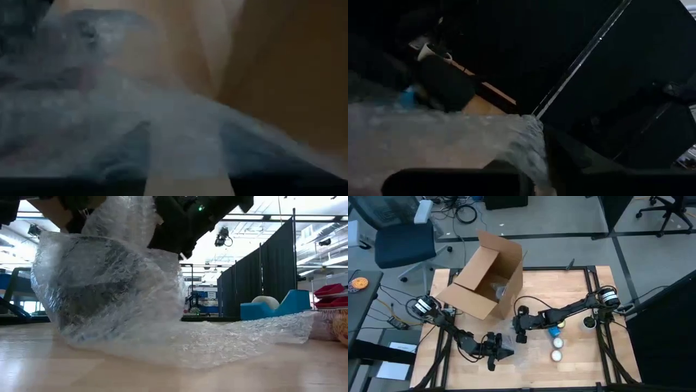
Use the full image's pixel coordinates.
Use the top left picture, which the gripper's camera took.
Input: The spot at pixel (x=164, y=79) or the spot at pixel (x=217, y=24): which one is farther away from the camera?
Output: spot at pixel (x=217, y=24)
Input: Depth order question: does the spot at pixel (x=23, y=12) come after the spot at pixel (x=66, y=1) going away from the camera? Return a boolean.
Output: false
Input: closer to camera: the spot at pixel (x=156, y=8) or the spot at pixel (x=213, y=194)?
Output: spot at pixel (x=213, y=194)
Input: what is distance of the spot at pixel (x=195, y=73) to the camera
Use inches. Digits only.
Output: 11.1
